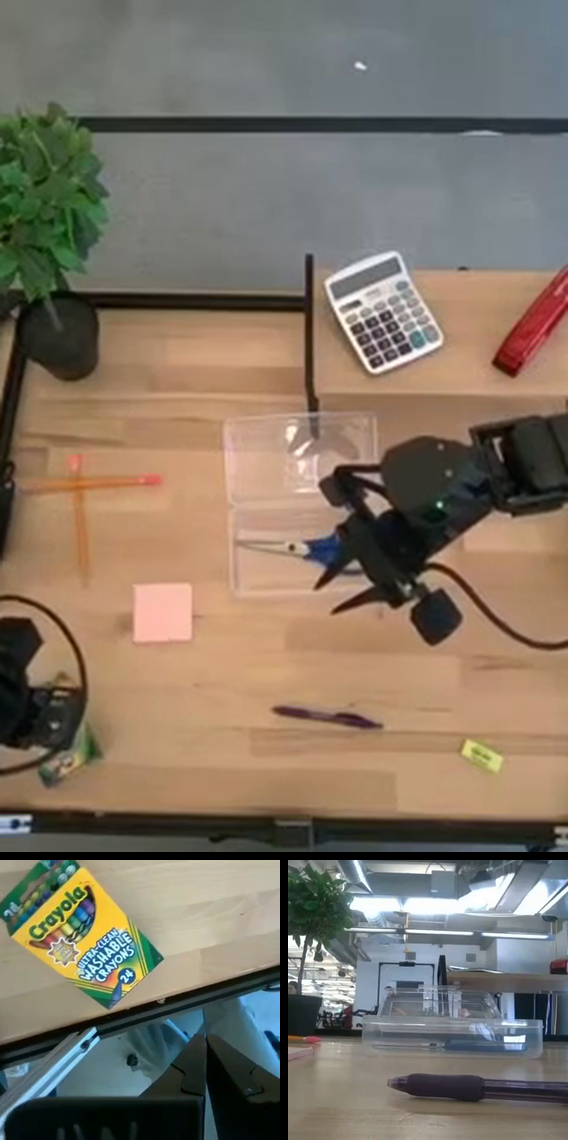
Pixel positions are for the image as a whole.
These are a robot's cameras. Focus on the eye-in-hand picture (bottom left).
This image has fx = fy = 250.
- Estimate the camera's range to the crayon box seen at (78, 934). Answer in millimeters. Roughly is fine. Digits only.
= 196
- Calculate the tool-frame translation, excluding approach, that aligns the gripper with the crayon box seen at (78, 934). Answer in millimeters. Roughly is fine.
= 88 left, then 39 up
